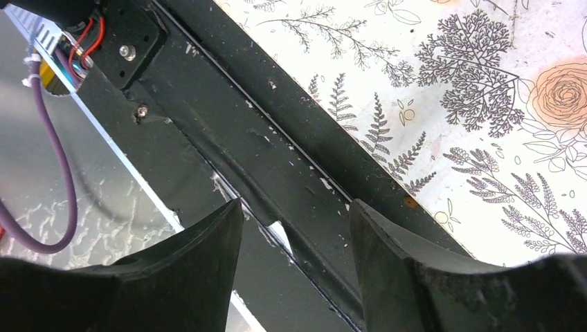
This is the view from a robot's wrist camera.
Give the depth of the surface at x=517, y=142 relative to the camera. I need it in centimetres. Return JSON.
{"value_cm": 19}

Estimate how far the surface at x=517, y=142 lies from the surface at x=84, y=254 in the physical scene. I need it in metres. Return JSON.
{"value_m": 0.38}

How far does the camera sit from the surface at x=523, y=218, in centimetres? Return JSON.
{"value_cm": 18}

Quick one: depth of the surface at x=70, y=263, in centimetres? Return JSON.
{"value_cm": 31}

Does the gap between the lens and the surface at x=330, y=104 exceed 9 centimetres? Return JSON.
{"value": true}

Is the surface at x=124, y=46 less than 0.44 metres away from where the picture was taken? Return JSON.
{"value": true}

